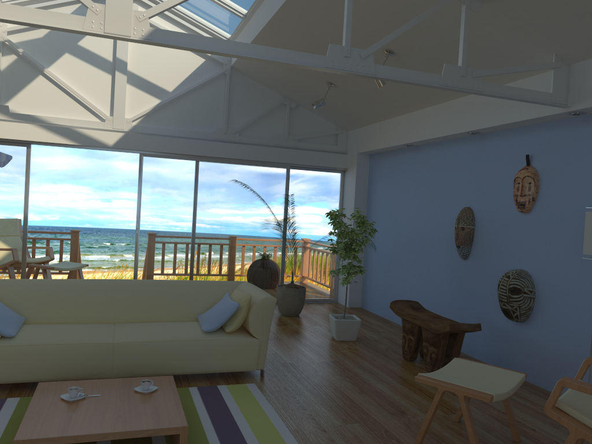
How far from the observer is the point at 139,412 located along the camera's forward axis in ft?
9.05

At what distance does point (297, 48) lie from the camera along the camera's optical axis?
5553 mm

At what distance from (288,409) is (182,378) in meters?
0.95

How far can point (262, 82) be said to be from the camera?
7.08 meters

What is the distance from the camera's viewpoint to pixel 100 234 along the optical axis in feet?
41.8

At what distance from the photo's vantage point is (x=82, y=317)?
4.17 metres

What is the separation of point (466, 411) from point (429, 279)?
3098 millimetres

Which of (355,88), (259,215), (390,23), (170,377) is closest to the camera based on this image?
(170,377)

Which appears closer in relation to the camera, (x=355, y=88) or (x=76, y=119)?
(x=355, y=88)

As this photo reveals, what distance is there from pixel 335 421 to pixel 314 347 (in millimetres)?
1785

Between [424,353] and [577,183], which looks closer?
[577,183]

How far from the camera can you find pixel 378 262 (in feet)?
22.8

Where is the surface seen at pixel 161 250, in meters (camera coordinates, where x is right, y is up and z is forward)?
(-1.78, -0.38, 6.80)

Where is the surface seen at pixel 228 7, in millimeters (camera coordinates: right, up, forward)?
(-783, 2491, 5961)

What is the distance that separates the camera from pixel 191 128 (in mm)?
6887

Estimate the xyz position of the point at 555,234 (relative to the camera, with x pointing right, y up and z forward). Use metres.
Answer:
(2.11, -0.10, 4.16)

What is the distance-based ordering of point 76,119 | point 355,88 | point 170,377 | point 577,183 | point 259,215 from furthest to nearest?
point 259,215, point 76,119, point 355,88, point 577,183, point 170,377

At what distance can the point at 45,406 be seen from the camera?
277 centimetres

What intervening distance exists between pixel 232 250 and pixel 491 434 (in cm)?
451

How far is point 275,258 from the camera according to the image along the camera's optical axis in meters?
7.32

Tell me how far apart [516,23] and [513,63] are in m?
0.53

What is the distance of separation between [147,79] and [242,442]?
5.15m

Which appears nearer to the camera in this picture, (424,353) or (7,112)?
(424,353)
